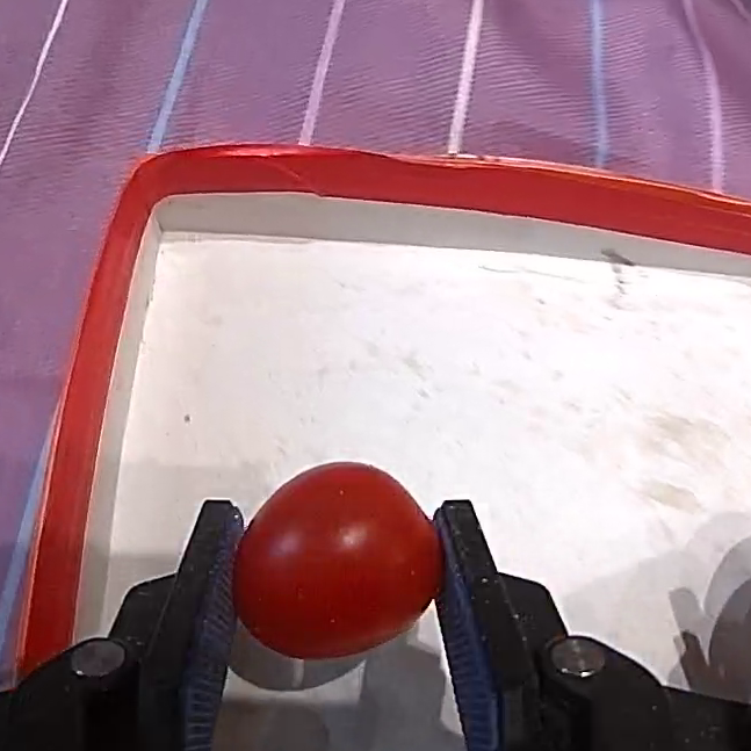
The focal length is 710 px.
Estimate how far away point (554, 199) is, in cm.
17.3
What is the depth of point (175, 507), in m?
0.153
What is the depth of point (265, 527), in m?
0.106
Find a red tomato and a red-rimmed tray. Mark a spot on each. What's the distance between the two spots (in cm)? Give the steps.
Red tomato: pixel (339, 573), depth ≈ 9.9 cm
Red-rimmed tray: pixel (459, 177), depth ≈ 16.8 cm
Offset in the image plane ≈ 7.8 cm
Depth offset = 16.8 − 9.9 = 6.9 cm
Total distance = √(offset in the image plane² + depth offset²) = √(7.8² + 6.9²) = 10.4 cm
